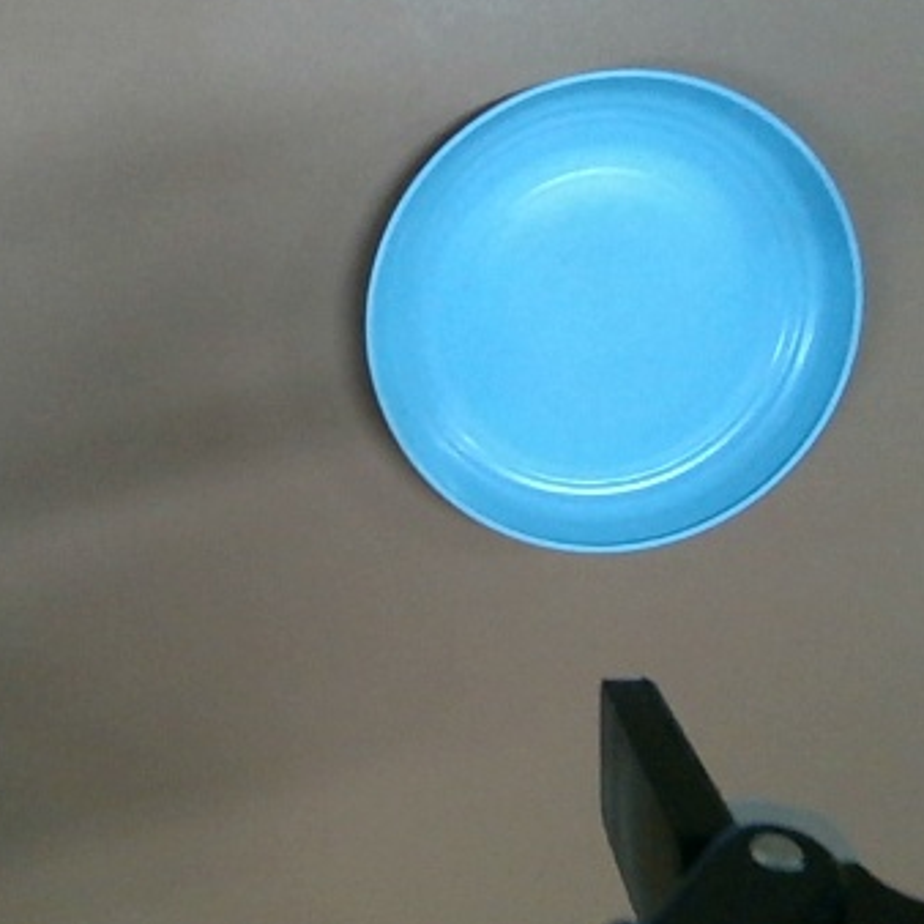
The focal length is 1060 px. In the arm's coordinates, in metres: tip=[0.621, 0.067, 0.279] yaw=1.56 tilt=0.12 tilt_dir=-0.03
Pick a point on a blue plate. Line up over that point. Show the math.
Blue plate: at (619, 288)
Spot straight below the gripper: (329, 298)
Offset right in the picture ≈ 0.120 m
Offset up in the picture ≈ 0.003 m
Picture right, in the arm's axes = (cos(yaw), sin(yaw)) = (cos(1.56), sin(1.56)) = (0.011, 1.000)
Picture up, in the arm's axes = (-sin(yaw), cos(yaw)) = (-1.000, 0.011)
Move = offset right × picture right + offset up × picture up = 0.120 × (0.011, 1.000) + 0.003 × (-1.000, 0.011) = (-0.002, 0.120) m
Target = tip + move = (0.621, 0.067) + (-0.002, 0.120) = (0.619, 0.187) m
Distance to move = √((-0.002)² + 0.120²) = 0.120 m
Lined up to begin with (within 0.02 m)? 0.120 ≥ 0.02, so no
